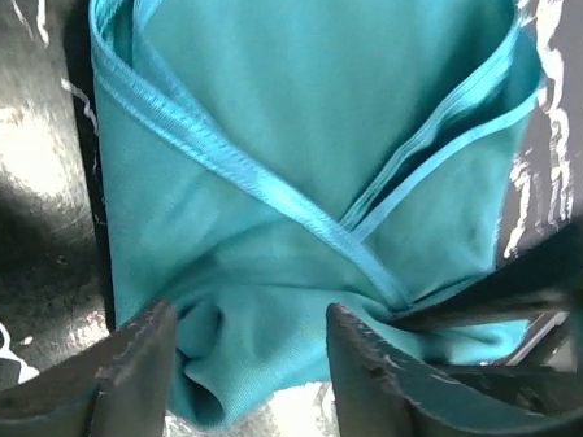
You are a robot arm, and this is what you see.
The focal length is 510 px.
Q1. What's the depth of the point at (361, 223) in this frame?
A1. Close to 0.223 meters.

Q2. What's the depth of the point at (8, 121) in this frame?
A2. Close to 0.132 meters.

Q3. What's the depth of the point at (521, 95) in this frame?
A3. Close to 0.254 meters.

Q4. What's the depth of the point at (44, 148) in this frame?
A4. Close to 0.139 meters.

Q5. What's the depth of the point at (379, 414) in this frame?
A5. Close to 0.092 meters.

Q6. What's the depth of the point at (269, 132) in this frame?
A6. Close to 0.187 meters.

